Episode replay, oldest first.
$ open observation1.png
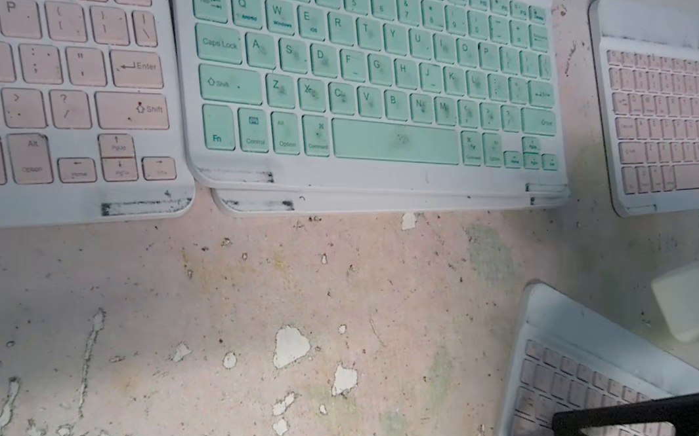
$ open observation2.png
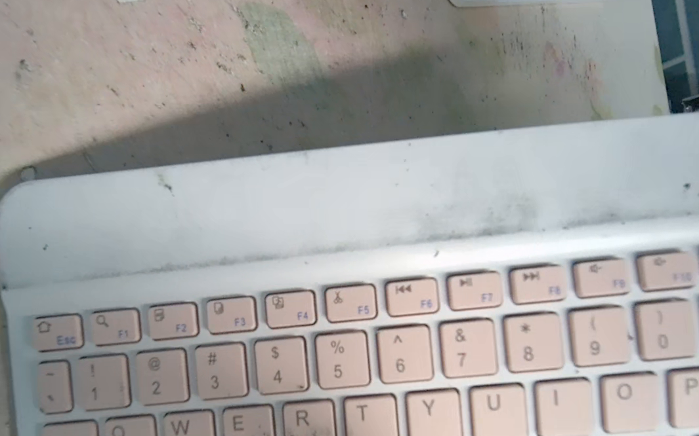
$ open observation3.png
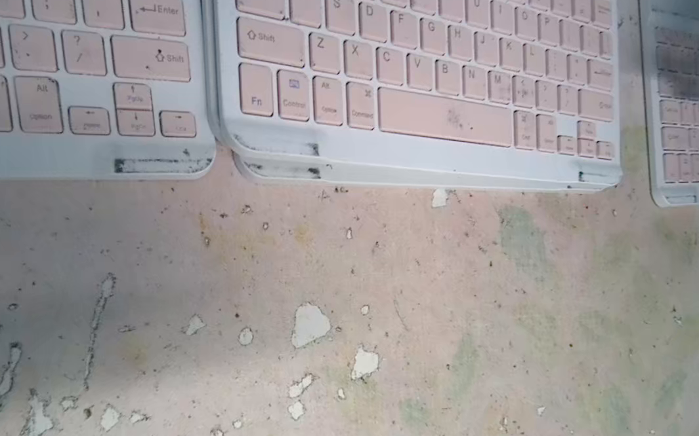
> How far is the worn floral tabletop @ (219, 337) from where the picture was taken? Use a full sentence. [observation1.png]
Judging by eye, the worn floral tabletop @ (219, 337) is 19.1 centimeters from the camera.
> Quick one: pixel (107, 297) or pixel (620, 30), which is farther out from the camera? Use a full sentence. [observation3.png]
Between pixel (620, 30) and pixel (107, 297), the one lying at greater depth is pixel (620, 30).
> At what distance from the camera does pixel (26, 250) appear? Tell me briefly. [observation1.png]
Pixel (26, 250) lies at roughly 16.0 centimeters from the camera.
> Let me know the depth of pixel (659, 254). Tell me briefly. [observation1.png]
The distance from the camera to pixel (659, 254) is 37.2 centimeters.
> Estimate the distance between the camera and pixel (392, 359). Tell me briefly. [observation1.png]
The picture puts pixel (392, 359) at a depth of 23.4 centimeters.
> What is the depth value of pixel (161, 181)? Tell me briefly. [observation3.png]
Looking through the camera, pixel (161, 181) is about 17.5 centimeters away.
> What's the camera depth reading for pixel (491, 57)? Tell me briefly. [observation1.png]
Pixel (491, 57) sits 29.8 centimeters from the camera.
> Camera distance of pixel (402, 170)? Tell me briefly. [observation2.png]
Looking through the camera, pixel (402, 170) is about 13.2 centimeters away.
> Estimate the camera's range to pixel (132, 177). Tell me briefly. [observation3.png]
The camera is separated from pixel (132, 177) by 16.8 centimeters.
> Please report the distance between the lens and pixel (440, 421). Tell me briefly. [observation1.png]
The camera is separated from pixel (440, 421) by 24.3 centimeters.
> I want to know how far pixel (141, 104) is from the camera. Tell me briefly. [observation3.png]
Measured from the camera, pixel (141, 104) is 17.2 centimeters away.
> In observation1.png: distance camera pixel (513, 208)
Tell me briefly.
From the lens, pixel (513, 208) is about 30.1 centimeters away.
